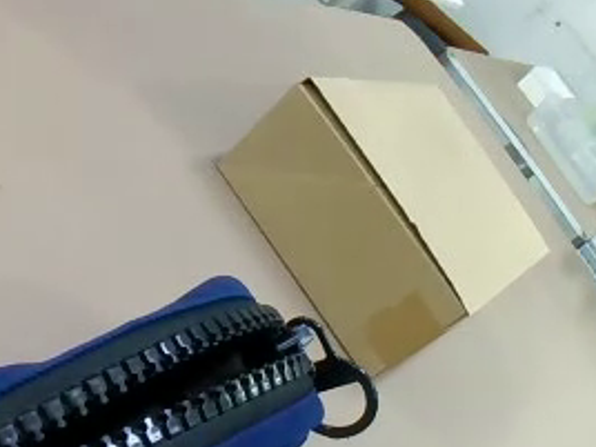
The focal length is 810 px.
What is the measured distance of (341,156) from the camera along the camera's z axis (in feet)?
1.630

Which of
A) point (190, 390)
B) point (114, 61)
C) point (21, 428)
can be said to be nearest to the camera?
point (21, 428)

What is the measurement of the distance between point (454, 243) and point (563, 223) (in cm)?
151.4

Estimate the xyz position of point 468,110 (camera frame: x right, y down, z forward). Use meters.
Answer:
(0.235, -0.161, 1.105)

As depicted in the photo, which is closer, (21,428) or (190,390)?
(21,428)

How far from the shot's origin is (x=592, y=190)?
7.228ft

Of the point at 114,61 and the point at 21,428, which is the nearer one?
the point at 21,428

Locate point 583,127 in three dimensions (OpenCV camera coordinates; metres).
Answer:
(0.818, -0.293, 2.229)

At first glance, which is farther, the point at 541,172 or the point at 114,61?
the point at 541,172

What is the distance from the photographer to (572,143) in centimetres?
219.2

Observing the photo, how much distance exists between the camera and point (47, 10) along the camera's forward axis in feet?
1.711

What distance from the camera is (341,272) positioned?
19.96 inches

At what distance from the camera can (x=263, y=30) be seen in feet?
2.484

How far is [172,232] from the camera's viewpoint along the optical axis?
18.45 inches

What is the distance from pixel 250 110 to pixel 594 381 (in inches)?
19.38

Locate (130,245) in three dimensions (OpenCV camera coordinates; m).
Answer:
(-0.092, 0.011, 0.435)

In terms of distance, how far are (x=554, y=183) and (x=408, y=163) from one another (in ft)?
5.095

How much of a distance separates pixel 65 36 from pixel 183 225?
0.520 feet

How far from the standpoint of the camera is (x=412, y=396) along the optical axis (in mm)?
547

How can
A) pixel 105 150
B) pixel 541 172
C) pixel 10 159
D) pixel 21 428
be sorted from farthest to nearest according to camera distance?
pixel 541 172 → pixel 105 150 → pixel 10 159 → pixel 21 428

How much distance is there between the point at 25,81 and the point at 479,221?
31.7 cm

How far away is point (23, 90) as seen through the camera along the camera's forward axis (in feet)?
1.480

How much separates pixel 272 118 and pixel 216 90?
0.113 m
